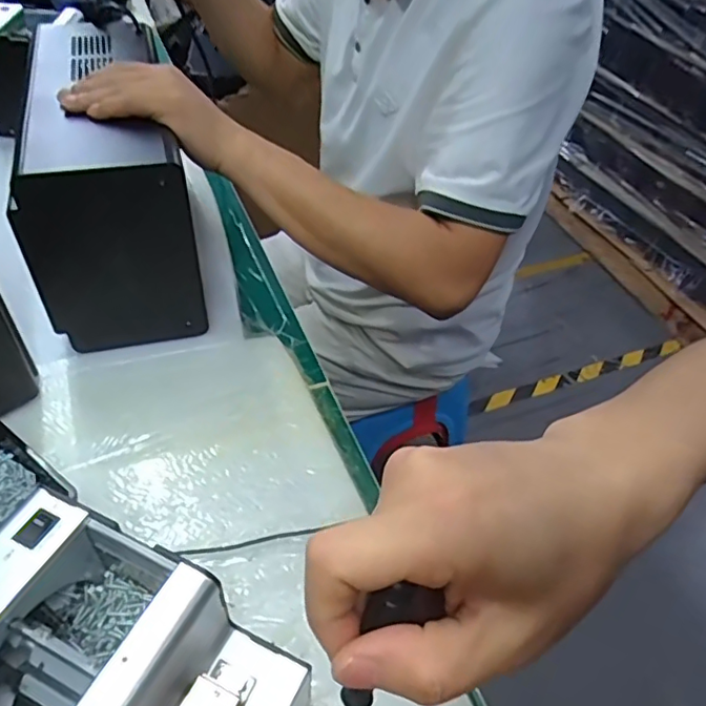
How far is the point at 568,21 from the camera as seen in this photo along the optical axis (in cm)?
54.6

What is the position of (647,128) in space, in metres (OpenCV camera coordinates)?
(0.849, -0.644, 1.753)

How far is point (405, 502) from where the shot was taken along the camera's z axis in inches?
7.19

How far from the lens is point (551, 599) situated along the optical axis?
186mm

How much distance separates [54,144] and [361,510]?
1.305ft

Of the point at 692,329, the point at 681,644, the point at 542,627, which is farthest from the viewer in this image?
the point at 692,329

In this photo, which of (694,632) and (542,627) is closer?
(542,627)

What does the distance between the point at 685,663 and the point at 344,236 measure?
1067 millimetres

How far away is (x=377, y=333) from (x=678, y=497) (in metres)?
0.63

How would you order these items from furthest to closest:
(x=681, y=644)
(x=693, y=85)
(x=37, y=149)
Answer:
(x=693, y=85) > (x=681, y=644) > (x=37, y=149)

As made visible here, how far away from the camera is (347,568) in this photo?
0.17 metres

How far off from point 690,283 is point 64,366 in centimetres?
167.8

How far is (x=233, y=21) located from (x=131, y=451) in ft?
2.27

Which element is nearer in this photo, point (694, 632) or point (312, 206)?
point (312, 206)

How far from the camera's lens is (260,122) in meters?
1.10

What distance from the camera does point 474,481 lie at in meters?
0.18

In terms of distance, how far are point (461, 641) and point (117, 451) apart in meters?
0.43

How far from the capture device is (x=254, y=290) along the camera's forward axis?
706 mm

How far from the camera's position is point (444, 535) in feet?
0.57

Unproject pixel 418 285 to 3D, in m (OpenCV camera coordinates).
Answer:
(0.063, -0.064, 0.579)

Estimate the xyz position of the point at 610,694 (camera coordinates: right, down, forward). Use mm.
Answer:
(465, 617, 1050)

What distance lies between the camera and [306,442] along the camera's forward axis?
54.2 centimetres
